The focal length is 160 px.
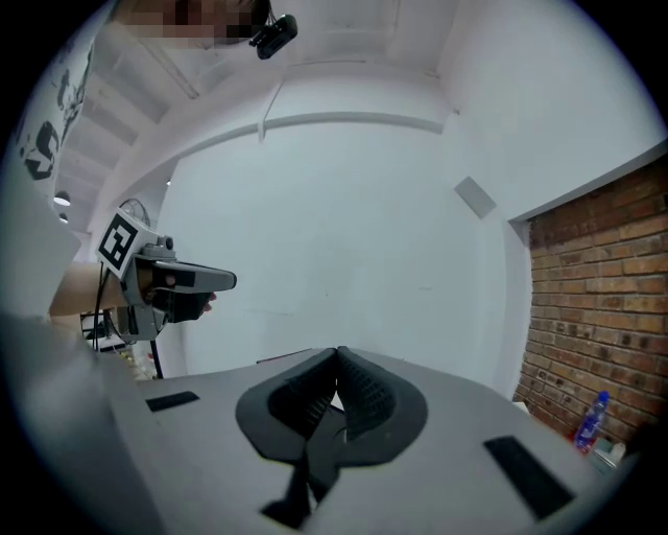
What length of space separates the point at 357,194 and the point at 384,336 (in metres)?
0.825

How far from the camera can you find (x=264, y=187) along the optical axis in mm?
944

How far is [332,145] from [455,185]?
2.945ft

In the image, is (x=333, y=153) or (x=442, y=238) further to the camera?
(x=333, y=153)

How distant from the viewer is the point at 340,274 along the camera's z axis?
0.841 m

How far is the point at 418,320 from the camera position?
2.566ft

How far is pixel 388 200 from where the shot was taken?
34.34 inches

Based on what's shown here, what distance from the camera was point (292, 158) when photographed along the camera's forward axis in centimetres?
95.8

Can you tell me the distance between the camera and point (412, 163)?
2.931ft

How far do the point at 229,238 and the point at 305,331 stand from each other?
77.0cm

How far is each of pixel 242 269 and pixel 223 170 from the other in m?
0.865

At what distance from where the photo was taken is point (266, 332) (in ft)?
2.720

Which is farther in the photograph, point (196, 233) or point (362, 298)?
point (196, 233)

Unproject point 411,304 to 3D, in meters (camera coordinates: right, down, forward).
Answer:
(0.415, 0.212, 0.795)

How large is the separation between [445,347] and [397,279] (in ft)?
1.676

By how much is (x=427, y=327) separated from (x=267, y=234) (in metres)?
1.075

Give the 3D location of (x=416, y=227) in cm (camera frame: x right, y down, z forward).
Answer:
(47.4, -22.4, 84.2)

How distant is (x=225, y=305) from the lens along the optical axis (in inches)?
34.09

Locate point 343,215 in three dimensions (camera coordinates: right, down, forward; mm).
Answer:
(48, -287, 879)

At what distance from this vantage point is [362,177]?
0.901m
